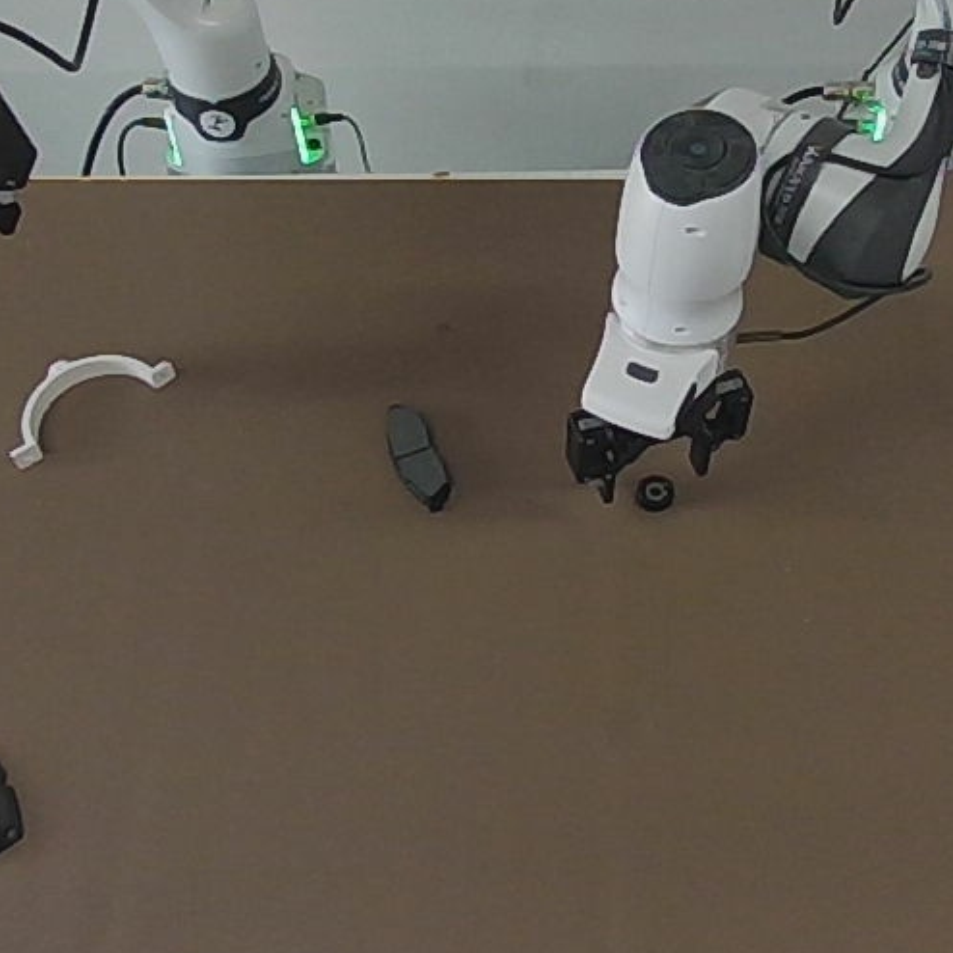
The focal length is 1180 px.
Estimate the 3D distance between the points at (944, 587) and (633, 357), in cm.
37.1
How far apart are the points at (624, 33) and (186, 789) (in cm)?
136.4
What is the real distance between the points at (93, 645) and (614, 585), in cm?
41.2
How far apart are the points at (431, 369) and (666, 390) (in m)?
0.38
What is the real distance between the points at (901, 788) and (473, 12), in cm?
136.0
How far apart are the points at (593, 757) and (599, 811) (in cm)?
4.0
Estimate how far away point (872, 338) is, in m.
1.13
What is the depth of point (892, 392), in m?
1.09
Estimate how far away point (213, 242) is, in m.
1.18
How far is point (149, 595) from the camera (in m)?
0.95
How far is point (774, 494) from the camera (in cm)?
102.1
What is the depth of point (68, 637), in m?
0.93
